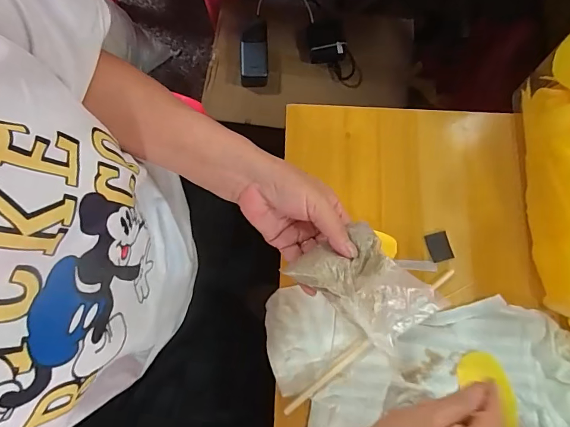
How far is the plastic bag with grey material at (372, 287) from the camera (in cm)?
34.1
